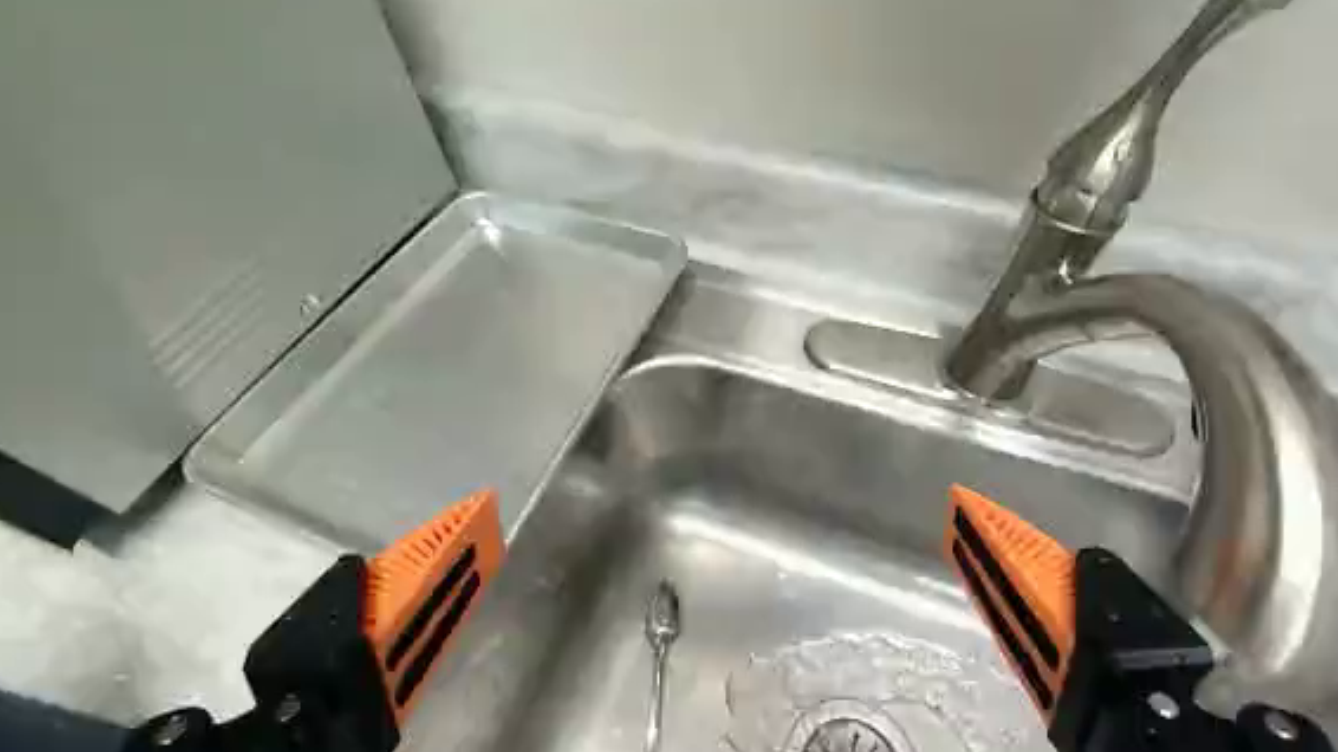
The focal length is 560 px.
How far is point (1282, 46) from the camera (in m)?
0.290
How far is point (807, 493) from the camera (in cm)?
48.6
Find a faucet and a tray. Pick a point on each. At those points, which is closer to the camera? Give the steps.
Faucet: pixel (1272, 568), depth: about 15.3 cm
Tray: pixel (447, 384), depth: about 41.5 cm
Depths: 15.3 < 41.5
Closer: faucet
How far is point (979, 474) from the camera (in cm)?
39.7
